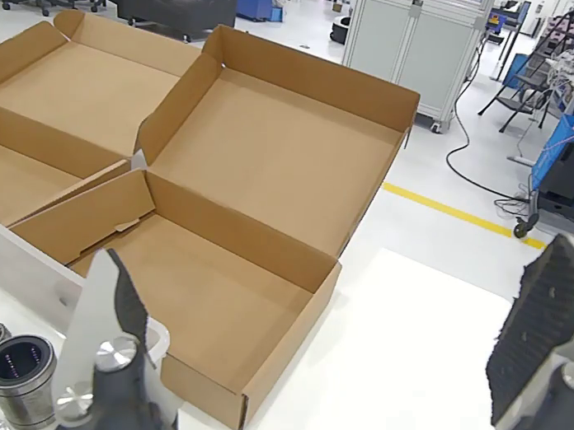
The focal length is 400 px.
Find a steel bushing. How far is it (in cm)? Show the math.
Position in the image: (18, 367)
Edge pixels: (18, 336), (18, 427)
Size in pixels = 427 - 336 = 91 px
Real size ~ 7.6 cm
Distance from the camera = focal length * real size / size in pixels = 400 * 7.6 / 91 = 33.4 cm
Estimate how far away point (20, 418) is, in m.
0.310
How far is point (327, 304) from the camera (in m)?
0.504
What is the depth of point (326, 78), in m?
0.533
